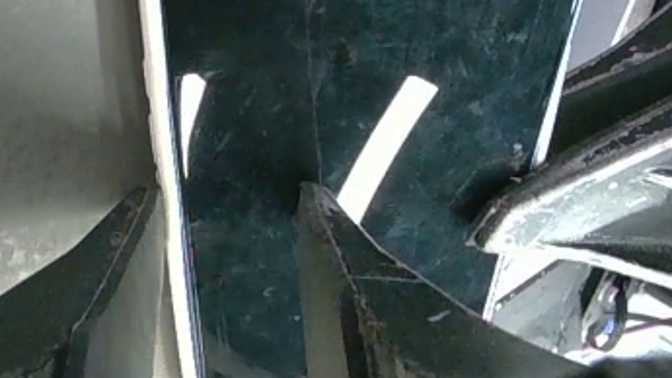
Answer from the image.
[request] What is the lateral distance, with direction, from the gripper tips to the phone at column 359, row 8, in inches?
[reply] Right by 0.8 inches.
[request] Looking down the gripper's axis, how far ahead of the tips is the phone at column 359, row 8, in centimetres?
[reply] 1.2 centimetres.
